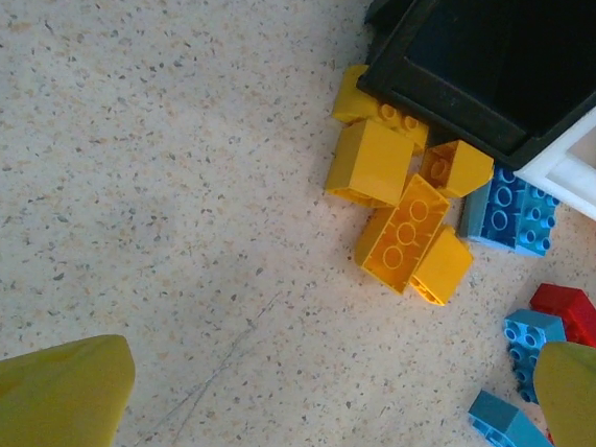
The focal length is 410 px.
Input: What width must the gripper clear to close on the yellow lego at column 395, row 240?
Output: Just about 3.6 cm.
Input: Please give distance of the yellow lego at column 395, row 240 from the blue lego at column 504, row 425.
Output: Close to 13.8 cm.
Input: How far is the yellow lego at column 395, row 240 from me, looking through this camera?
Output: I'd estimate 22.9 cm.
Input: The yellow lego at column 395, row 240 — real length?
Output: Best guess, 6.2 cm.
